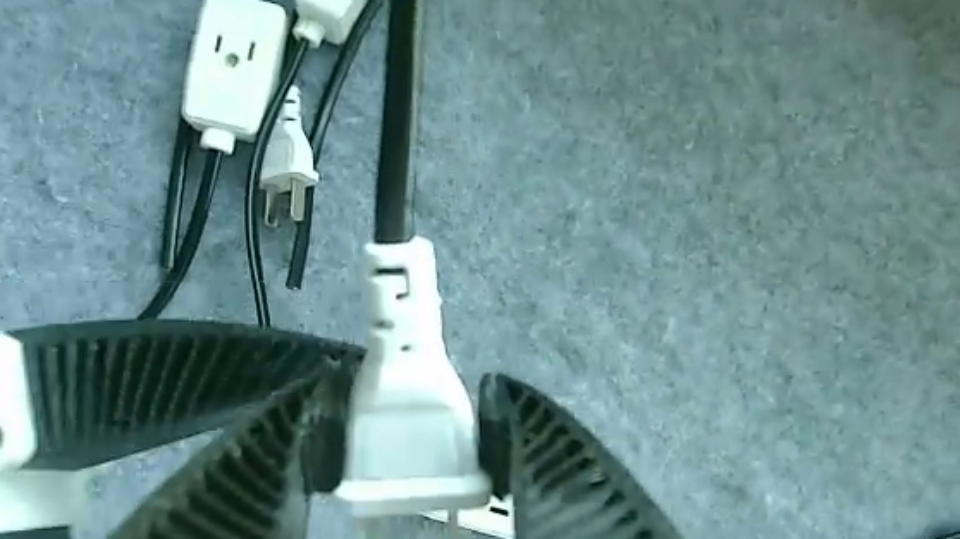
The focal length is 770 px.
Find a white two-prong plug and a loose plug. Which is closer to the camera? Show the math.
White two-prong plug: at (406, 412), depth ~ 11.9 cm
Loose plug: at (291, 178), depth ~ 28.5 cm
Compare the depths: 11.9 < 28.5
Closer: white two-prong plug
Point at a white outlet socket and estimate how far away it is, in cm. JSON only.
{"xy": [233, 55], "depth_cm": 28.4}
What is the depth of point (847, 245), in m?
0.32
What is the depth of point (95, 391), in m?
0.13
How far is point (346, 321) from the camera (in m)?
0.30
